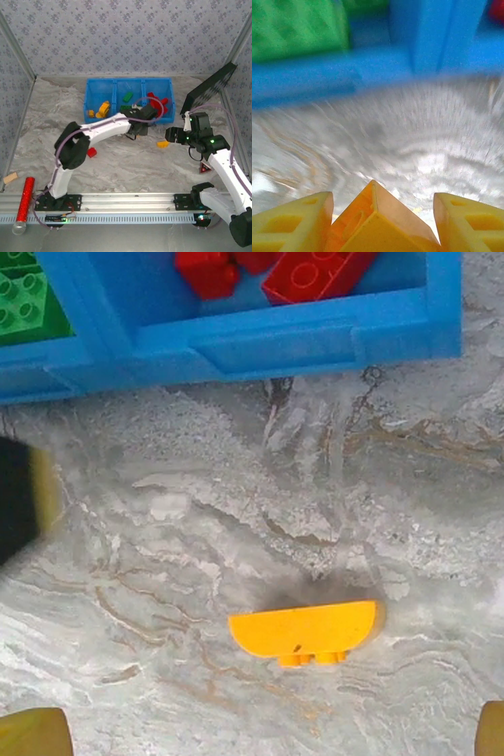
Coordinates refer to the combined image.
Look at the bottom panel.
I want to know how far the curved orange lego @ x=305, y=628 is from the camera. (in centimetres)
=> Maybe 21.2 centimetres.
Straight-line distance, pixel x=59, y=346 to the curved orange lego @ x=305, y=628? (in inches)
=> Around 7.0 inches, point to point.
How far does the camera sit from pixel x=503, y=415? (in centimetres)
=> Roughly 23.2 centimetres.
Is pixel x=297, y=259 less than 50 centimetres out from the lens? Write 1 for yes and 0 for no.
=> 1
